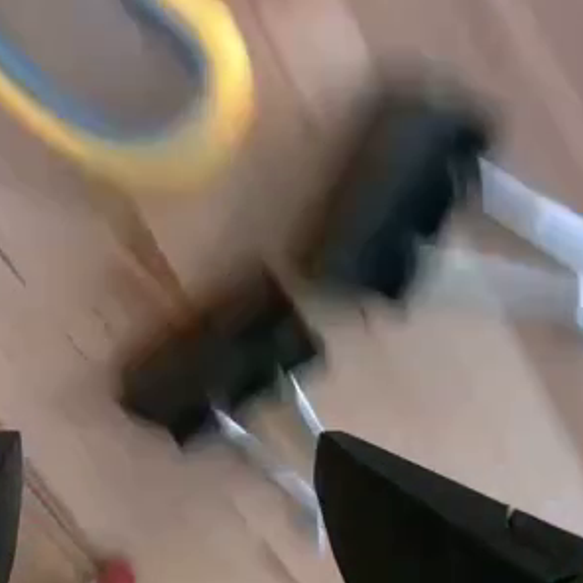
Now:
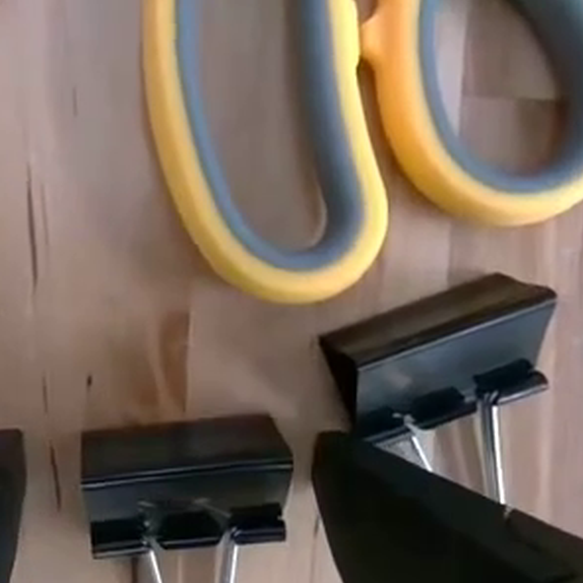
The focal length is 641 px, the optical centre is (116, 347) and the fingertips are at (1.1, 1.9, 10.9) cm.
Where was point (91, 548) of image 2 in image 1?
[179, 447]
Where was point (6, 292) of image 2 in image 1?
[5, 294]
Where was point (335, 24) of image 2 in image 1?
out of view
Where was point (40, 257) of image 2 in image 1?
[10, 256]
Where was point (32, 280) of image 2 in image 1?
[16, 277]
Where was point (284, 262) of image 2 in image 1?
[178, 139]
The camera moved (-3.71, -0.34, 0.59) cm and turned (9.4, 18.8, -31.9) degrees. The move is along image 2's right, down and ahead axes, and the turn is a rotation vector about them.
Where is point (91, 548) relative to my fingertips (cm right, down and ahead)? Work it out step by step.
Same point in image 1: (179, 447)
Lens distortion: small
With the camera's turn undone = (179, 447) rotated by (-9.4, -18.8, 31.9) degrees = (-124, 519)
Disparity in x = -124 - 91 = -215 px
Pixels from centre = -124 - 116 = -240 px
Depth = (focal length * move right - pixels from centre * move ahead) / disparity = (641 * (-3.71) - (-240) * 0.59) / (-215) = (-2378.11 - (-141.6)) / (-215) = -2236.51 / (-215) = 10.4 cm
Right of the camera = (x - centre x) * depth / focal length = (91 - 116) * 10.4 / 641 = -0.4 cm
Down from the camera = (y - centre y) * depth / focal length = (548 - 347) * 10.4 / 641 = 3.3 cm
Offset = (right, down, depth) - fingertips = (-0.4, 3.3, 10.4) - (1.1, 1.9, 10.9) = (-1.5, 1.4, -0.5) cm
Between the fingers? maybe
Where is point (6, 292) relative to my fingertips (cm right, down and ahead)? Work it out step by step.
Same point in image 1: (5, 294)
Lens distortion: small
With the camera's turn undone = (5, 294) rotated by (-9.4, -18.8, 31.9) degrees = (-198, 277)
Disparity in x = -198 - 6 = -204 px
Pixels from centre = -198 - 116 = -314 px
Depth = (focal length * move right - pixels from centre * move ahead) / disparity = (641 * (-3.71) - (-314) * 0.59) / (-204) = (-2378.11 - (-185.26)) / (-204) = -2192.85 / (-204) = 10.7 cm
Right of the camera = (x - centre x) * depth / focal length = (6 - 116) * 10.7 / 641 = -1.8 cm
Down from the camera = (y - centre y) * depth / focal length = (292 - 347) * 10.7 / 641 = -0.9 cm
Offset = (right, down, depth) - fingertips = (-1.8, -0.9, 10.7) - (1.1, 1.9, 10.9) = (-2.9, -2.8, -0.2) cm
Between the fingers? no
